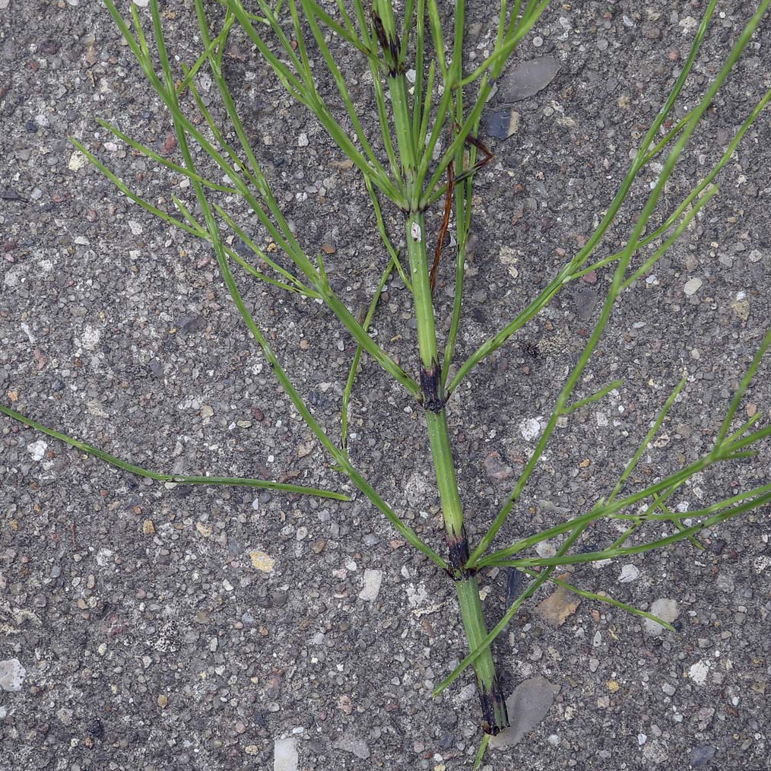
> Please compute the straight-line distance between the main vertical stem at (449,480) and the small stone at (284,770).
7 cm
